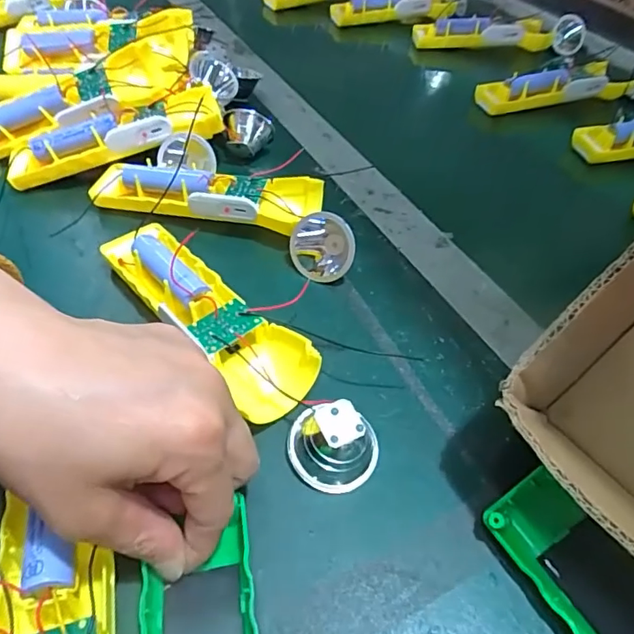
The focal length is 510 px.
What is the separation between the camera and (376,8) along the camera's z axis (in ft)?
2.148

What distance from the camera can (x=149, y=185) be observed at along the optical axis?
35.7 cm

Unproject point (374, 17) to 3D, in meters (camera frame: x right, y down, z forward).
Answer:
(0.076, -0.395, 0.662)

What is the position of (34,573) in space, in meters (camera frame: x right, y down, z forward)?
(-0.102, 0.093, 0.185)

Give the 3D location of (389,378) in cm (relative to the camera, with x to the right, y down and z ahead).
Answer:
(4.1, 3.5, 29.1)

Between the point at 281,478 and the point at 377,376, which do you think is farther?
the point at 377,376

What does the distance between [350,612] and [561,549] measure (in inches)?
3.78

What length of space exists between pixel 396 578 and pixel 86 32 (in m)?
0.481

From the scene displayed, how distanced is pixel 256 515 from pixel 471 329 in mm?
171

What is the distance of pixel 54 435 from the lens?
157mm

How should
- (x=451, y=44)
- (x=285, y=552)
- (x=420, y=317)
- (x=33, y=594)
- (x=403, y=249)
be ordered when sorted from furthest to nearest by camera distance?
(x=451, y=44)
(x=403, y=249)
(x=420, y=317)
(x=285, y=552)
(x=33, y=594)

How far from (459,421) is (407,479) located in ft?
0.147

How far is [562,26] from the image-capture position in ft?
2.096

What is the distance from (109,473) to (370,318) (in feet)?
0.625

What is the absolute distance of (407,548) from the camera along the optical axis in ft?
0.764

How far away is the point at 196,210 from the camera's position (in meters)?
0.352

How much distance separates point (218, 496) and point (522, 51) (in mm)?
673

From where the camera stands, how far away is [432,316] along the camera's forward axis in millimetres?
324

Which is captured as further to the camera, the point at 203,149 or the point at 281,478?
the point at 203,149

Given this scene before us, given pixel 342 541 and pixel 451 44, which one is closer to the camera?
pixel 342 541

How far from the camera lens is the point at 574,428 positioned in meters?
0.266

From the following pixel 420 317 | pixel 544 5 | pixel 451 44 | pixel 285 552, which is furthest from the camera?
pixel 544 5

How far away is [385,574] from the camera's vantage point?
22.5cm
